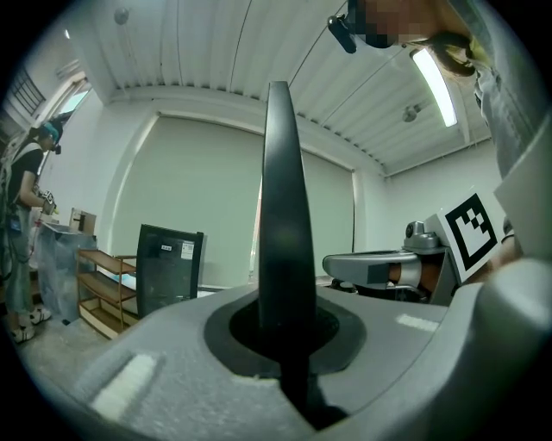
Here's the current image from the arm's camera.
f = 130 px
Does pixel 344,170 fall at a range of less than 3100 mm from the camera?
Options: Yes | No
Yes
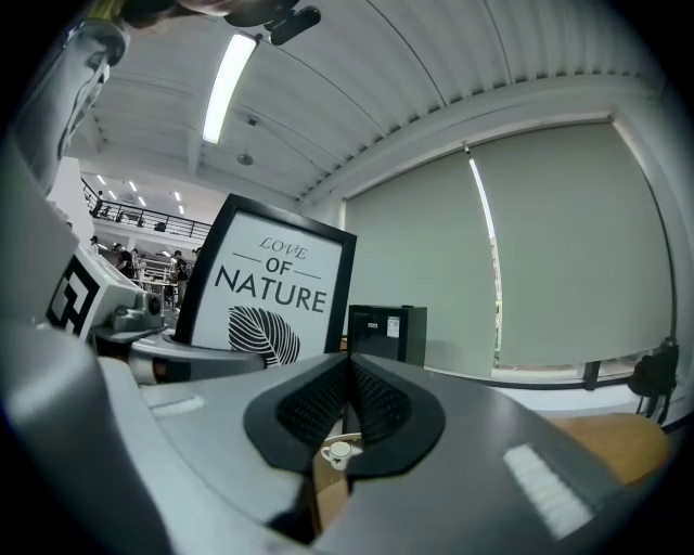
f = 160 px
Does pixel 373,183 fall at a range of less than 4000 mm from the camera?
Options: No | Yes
Yes
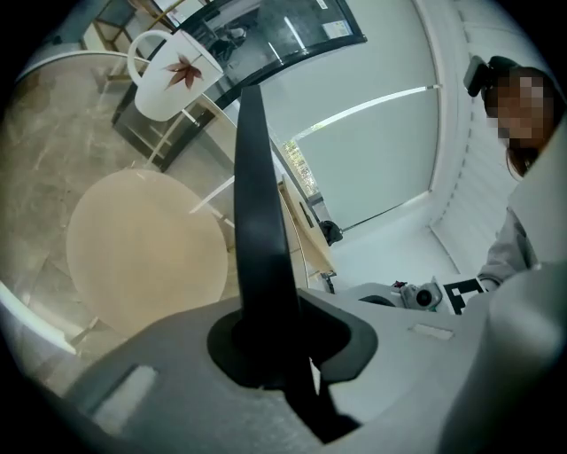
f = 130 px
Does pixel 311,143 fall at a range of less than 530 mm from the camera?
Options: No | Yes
No
